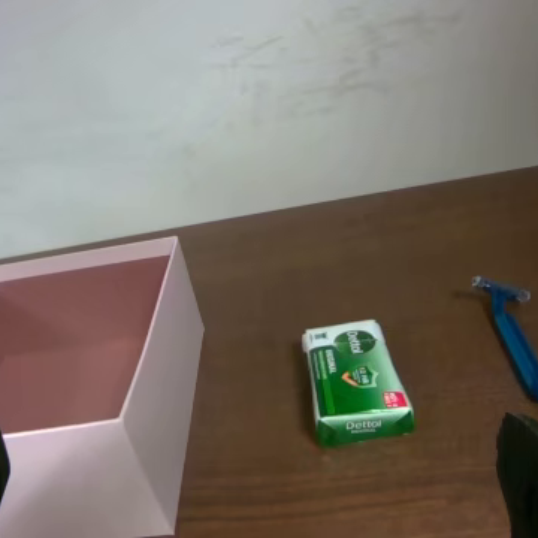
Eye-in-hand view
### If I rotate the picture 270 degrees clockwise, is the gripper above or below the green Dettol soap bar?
Below.

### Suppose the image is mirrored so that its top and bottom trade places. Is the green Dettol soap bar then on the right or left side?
Right.

